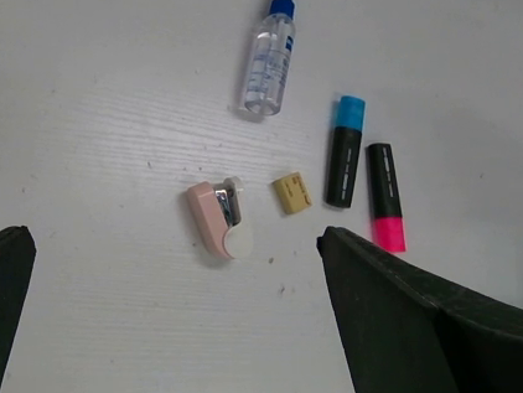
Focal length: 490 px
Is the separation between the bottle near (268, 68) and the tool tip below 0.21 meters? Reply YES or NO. NO.
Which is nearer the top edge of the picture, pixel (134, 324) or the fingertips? The fingertips.
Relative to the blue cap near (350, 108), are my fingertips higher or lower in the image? Lower.
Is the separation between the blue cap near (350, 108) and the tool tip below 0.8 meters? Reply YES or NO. YES.
